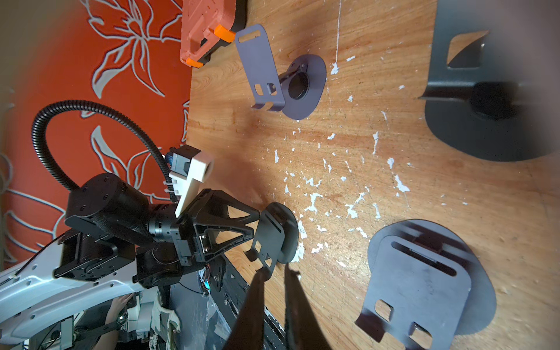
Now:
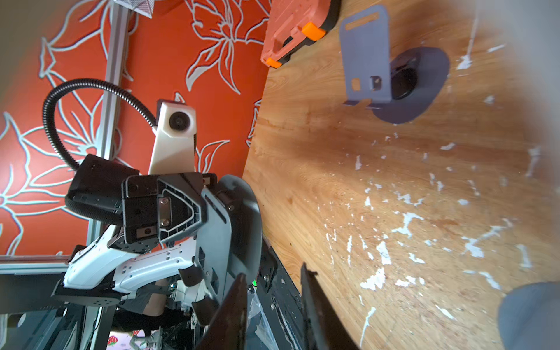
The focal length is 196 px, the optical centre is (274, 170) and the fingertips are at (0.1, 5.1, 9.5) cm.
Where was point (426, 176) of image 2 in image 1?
[321, 161]
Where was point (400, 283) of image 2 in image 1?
[313, 251]
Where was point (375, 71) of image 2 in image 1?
[269, 79]
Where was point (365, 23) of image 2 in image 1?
[253, 38]
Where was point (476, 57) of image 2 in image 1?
[340, 65]
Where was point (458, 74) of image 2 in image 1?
[332, 78]
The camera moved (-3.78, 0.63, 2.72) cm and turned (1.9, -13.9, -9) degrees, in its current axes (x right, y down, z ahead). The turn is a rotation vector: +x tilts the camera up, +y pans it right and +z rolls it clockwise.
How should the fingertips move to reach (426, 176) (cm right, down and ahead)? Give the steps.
In image 1: (321, 161)
Lens distortion: small
With the camera's turn undone = (321, 161) rotated by (-1.9, 13.9, 9) degrees = (376, 179)
Disparity in x = 376 − 426 = -50 px
Pixels from centre = 376 − 274 = 102 px
Depth = (focal length × move right − pixels from centre × move ahead) / disparity = (196 × (-3.78) − 102 × 2.72) / (-50) = (-740.88 − 277.44) / (-50) = -1018.32 / (-50) = 20.4 cm
Right of the camera = (x − centre x) × depth / focal length = (426 − 274) × 20.4 / 196 = 15.8 cm
Down from the camera = (y − centre y) × depth / focal length = (176 − 170) × 20.4 / 196 = 0.6 cm
From the fingertips = (right, down, depth) − fingertips = (15.8, 0.6, 20.4) − (0.1, 5.1, 9.5) = (15.7, -4.5, 10.9) cm
If I closed now, would that point be between the fingertips? no
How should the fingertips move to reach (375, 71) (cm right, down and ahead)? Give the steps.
In image 1: (269, 79)
Lens distortion: small
With the camera's turn undone = (269, 79) rotated by (-1.9, 13.9, 9) degrees = (331, 88)
Disparity in x = 331 − 375 = -44 px
Pixels from centre = 331 − 274 = 57 px
Depth = (focal length × move right − pixels from centre × move ahead) / disparity = (196 × (-3.78) − 57 × 2.72) / (-44) = (-740.88 − 155.04) / (-44) = -895.92 / (-44) = 20.4 cm
Right of the camera ≈ 10.5 cm
Down from the camera ≈ -9.7 cm
From the fingertips = (right, down, depth) − fingertips = (10.5, -9.7, 20.4) − (0.1, 5.1, 9.5) = (10.4, -14.8, 10.9) cm
If I closed now, would that point be between the fingertips? no
